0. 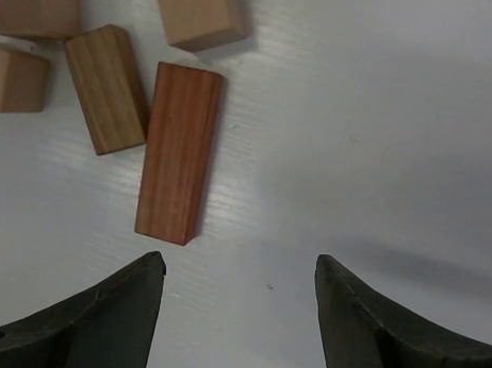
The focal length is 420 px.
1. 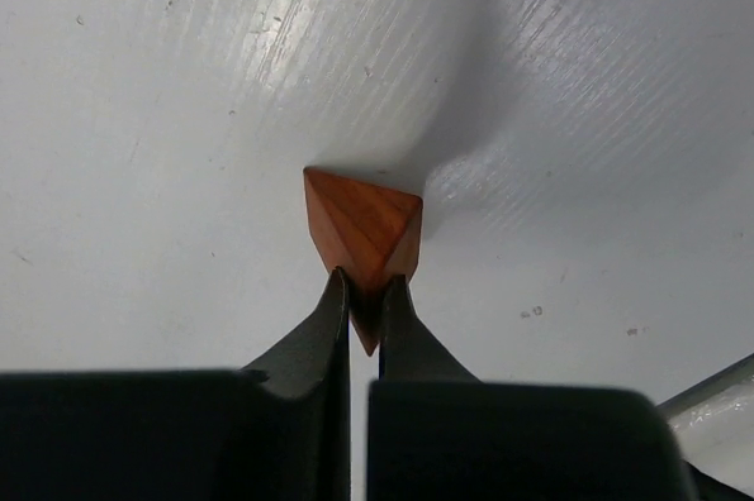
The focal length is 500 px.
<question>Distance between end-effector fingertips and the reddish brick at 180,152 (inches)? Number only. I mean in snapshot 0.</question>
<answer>3.2</answer>
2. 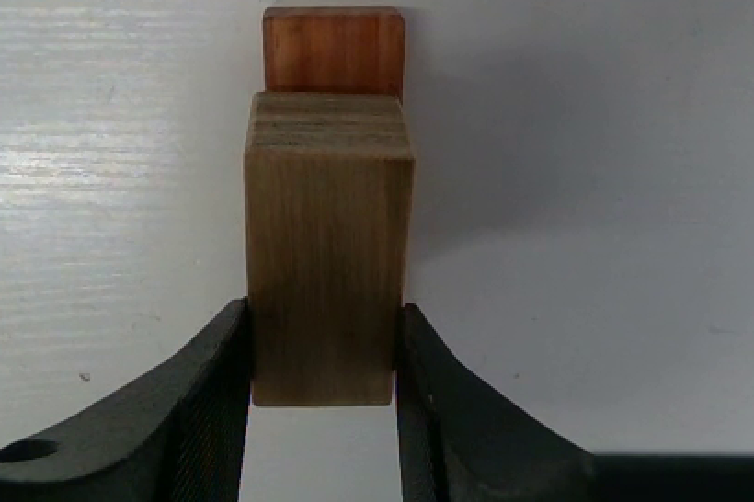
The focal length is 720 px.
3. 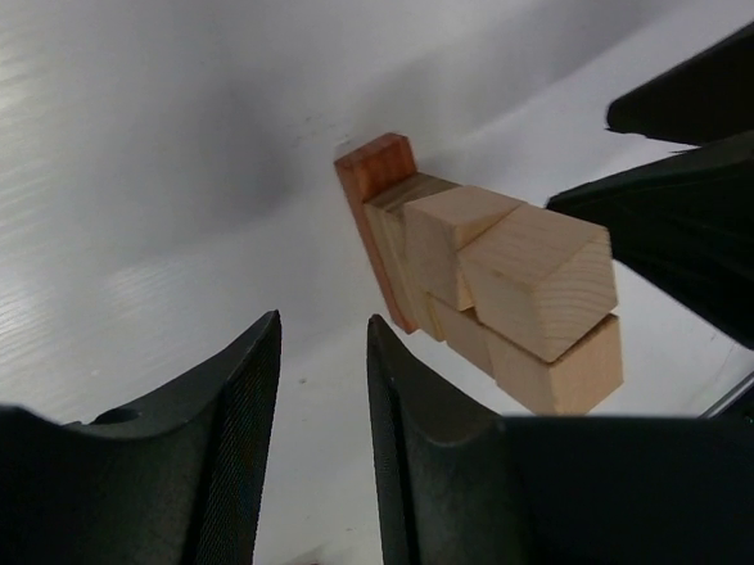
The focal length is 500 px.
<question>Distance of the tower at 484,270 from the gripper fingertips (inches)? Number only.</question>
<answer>2.0</answer>
